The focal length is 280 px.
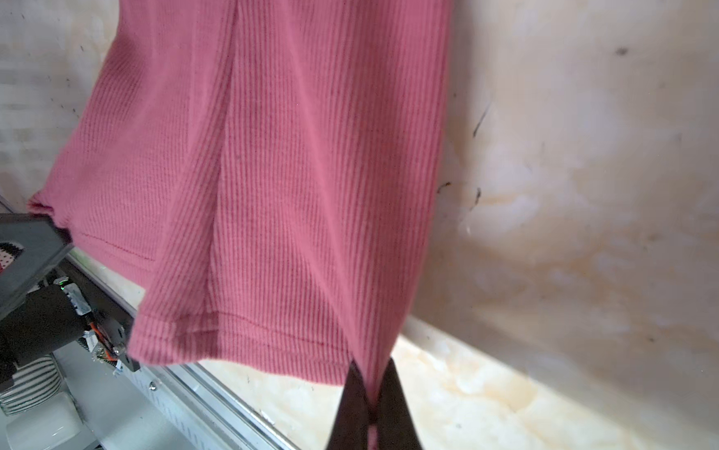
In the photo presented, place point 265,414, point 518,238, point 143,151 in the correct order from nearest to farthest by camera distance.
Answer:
point 518,238, point 143,151, point 265,414

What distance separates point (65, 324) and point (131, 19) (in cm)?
31.7

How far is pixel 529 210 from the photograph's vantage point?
0.08 meters

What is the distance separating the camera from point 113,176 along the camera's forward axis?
129 millimetres

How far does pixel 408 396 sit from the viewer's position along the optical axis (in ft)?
0.41

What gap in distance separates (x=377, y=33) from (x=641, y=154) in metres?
0.07

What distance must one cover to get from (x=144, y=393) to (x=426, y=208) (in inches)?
16.23

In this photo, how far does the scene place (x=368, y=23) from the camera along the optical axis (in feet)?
0.24

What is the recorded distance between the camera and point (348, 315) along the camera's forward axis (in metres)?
0.09

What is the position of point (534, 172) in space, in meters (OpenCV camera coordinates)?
(0.049, -0.014, 0.075)

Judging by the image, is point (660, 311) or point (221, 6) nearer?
point (660, 311)

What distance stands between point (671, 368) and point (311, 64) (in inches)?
5.03

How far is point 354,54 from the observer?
0.07m

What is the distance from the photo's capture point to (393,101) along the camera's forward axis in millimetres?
79

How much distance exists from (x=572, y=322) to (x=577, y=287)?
1.1 cm

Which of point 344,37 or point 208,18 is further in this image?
point 208,18

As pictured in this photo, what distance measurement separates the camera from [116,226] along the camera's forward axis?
133mm

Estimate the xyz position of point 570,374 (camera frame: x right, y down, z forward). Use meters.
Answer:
(0.068, 0.045, 0.086)

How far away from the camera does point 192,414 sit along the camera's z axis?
0.903 feet

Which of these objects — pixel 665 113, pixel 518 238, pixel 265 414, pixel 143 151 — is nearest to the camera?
pixel 665 113

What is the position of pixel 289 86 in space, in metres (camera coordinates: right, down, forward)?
(-0.023, -0.043, 0.092)

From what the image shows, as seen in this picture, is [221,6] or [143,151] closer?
[221,6]

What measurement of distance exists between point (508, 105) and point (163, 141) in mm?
129
